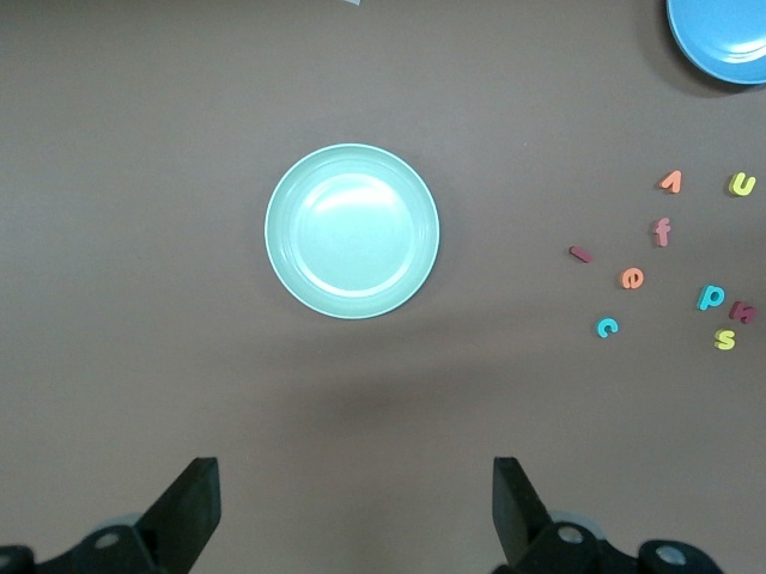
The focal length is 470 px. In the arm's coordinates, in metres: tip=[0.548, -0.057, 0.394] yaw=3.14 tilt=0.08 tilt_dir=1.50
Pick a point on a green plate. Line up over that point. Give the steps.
Green plate: at (352, 231)
Spot straight below the gripper: (379, 291)
Gap right in the picture ≈ -0.031 m
Gap up in the picture ≈ 0.071 m
Picture right, in the arm's axes = (cos(yaw), sin(yaw)) = (cos(3.14), sin(3.14)) = (-1.000, 0.002)
Picture up, in the arm's axes = (-sin(yaw), cos(yaw)) = (-0.002, -1.000)
Move = gap right · picture right + gap up · picture up = -0.031 · (-1.000, 0.002) + 0.071 · (-0.002, -1.000) = (0.031, -0.071) m
Target = tip + move = (0.548, -0.057) + (0.031, -0.071) = (0.579, -0.128) m
Distance to move = √(0.031² + (-0.071)²) = 0.077 m
Lined up already (within 0.02 m)? 0.077 ≥ 0.02, so no
